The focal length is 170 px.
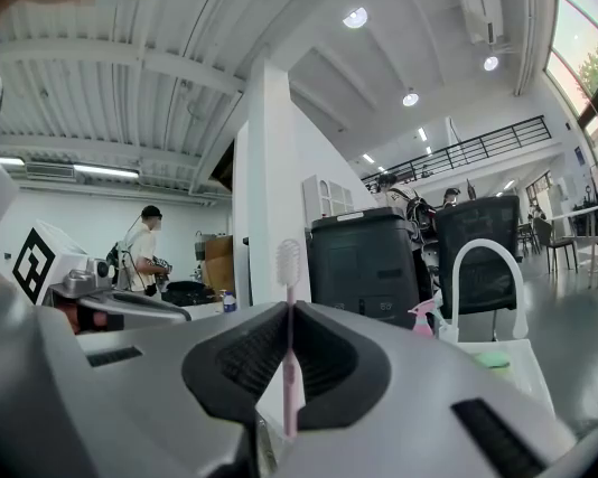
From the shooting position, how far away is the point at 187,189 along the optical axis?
11.185ft

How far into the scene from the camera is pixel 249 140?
37.71 inches

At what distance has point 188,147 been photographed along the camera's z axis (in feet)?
7.227

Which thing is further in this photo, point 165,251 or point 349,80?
point 349,80

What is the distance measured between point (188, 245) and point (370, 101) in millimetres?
6755

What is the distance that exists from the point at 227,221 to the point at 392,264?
13.002 feet

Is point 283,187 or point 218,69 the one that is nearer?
point 283,187

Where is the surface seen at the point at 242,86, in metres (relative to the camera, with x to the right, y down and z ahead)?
(-0.574, -1.517, 1.256)

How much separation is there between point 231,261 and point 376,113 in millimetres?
6463

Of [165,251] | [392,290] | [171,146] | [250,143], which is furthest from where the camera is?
[165,251]

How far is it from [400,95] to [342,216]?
617.9 cm

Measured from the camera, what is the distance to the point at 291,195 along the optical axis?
0.896 metres

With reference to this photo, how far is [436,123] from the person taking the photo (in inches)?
149.34

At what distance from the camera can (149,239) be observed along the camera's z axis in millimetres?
1338

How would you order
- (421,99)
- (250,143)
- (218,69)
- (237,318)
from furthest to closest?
1. (421,99)
2. (218,69)
3. (250,143)
4. (237,318)

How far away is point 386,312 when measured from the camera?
2.484 feet

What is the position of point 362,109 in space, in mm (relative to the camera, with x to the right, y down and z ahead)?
(2234, -4444, 4661)

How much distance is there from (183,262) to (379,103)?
7309 millimetres

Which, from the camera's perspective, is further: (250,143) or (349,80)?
(349,80)

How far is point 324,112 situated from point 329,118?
14.27 inches

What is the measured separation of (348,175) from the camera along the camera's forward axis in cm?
325.7

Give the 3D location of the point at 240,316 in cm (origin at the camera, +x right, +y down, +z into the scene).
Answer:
(-3.3, 4.5, 9.1)

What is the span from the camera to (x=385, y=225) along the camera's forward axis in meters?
0.785
